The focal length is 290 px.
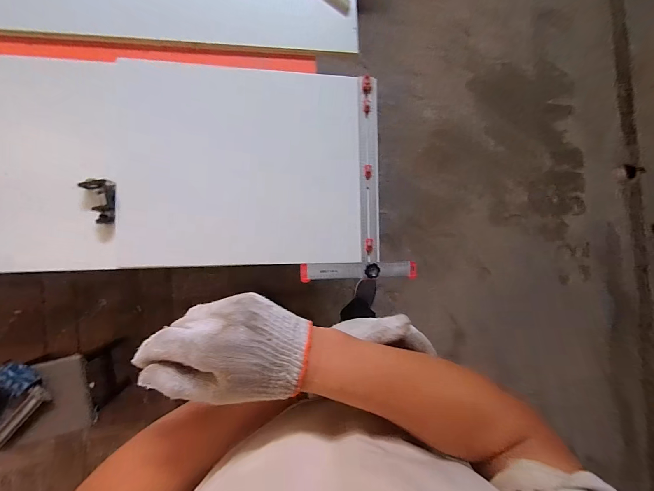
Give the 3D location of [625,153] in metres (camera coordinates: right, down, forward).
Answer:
(1.871, -0.579, 1.844)

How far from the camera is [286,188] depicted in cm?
104.7

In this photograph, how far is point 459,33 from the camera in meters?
1.567

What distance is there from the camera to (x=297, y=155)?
3.371 feet

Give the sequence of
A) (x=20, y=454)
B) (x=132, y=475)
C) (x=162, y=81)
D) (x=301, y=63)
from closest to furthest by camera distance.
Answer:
(x=132, y=475), (x=162, y=81), (x=301, y=63), (x=20, y=454)

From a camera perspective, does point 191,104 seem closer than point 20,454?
Yes

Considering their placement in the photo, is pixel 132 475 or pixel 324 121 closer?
pixel 132 475

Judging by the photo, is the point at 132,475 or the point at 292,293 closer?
the point at 132,475

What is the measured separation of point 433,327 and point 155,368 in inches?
62.29

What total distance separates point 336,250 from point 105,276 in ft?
3.565

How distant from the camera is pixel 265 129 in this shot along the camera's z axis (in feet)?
3.295

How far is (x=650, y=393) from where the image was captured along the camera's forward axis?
1.691 meters

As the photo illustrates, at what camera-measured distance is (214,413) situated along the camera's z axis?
320 millimetres

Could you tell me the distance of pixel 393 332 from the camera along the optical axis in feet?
1.054

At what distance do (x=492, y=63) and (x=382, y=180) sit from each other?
0.819 meters

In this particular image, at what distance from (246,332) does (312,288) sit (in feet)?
3.901

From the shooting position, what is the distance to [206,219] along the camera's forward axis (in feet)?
3.304

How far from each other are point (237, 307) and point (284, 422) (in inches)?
6.40

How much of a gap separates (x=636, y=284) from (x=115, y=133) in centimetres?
261.6

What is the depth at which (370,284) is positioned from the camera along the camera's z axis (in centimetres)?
148.5

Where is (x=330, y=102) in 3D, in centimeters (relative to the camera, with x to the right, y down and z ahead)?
(1.0, -47.2, 97.2)

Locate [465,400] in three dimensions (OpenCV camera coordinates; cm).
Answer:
(13.4, 14.9, 28.4)

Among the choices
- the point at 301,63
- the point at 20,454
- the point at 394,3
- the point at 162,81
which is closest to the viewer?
the point at 162,81
